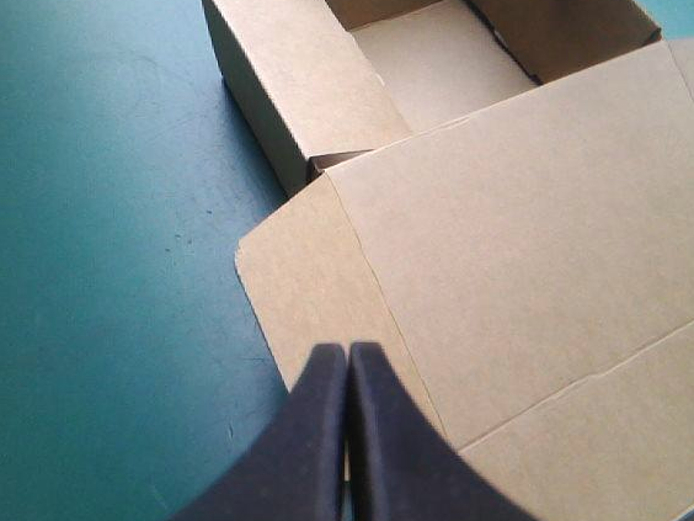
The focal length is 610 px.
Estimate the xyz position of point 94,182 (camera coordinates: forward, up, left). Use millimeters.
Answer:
(461, 59, 191)

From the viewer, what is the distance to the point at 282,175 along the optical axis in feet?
1.47

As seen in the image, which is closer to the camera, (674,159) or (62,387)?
(674,159)

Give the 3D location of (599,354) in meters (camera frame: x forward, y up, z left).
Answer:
(0.247, -0.037, -0.101)

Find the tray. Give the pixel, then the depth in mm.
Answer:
[425, 59], 526 mm

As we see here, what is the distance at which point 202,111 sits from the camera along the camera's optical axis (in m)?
0.49

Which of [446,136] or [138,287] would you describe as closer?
[446,136]

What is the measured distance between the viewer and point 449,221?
0.840ft

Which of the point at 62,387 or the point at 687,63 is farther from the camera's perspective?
the point at 62,387

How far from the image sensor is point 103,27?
526 mm

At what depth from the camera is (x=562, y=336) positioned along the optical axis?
247 millimetres

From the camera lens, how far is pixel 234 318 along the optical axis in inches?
16.56

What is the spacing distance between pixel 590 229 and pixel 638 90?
0.248 feet

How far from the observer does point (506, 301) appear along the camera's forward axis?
24.9 cm

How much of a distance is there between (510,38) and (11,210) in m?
0.43

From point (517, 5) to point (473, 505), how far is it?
513 millimetres

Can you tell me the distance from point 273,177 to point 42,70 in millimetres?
220

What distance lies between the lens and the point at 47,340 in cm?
40.9
